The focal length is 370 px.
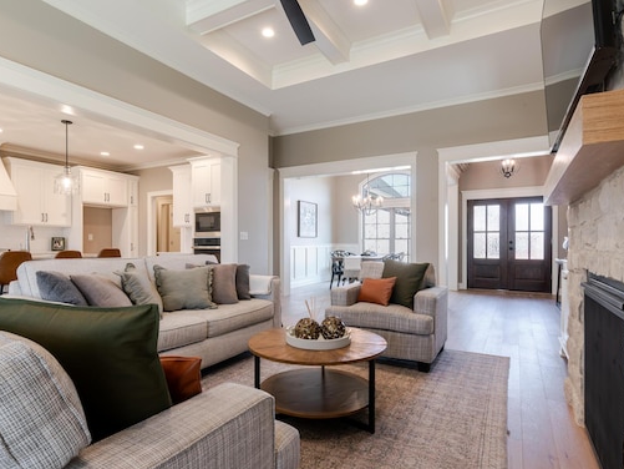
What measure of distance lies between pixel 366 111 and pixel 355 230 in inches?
203

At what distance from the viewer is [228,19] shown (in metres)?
3.37

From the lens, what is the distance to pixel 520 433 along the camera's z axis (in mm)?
2013

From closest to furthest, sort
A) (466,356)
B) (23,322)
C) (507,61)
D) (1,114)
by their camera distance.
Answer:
(23,322) < (466,356) < (507,61) < (1,114)

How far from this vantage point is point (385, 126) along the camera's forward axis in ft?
17.8

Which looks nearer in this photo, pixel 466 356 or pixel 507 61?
pixel 466 356

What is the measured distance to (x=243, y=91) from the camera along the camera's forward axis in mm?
4735

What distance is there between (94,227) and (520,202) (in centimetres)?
898

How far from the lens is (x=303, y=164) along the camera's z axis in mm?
6049

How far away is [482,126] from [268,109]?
115 inches

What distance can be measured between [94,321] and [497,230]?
8386 millimetres

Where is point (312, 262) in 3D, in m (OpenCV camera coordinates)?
(0.00, 0.72, 9.14)

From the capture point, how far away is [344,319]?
323 centimetres

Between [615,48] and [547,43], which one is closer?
[615,48]

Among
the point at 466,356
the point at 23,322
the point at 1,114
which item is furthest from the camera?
the point at 1,114

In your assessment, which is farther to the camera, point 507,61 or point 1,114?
point 1,114

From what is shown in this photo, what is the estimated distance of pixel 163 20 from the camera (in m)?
3.32

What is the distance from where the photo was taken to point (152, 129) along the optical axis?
3.84 m

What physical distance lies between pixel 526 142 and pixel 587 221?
286 centimetres

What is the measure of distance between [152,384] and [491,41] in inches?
160

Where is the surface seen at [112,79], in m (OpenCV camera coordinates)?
(-1.87, -1.45, 3.46)

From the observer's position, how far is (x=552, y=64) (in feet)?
6.66

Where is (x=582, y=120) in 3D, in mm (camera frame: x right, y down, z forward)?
(815, -342, 1118)
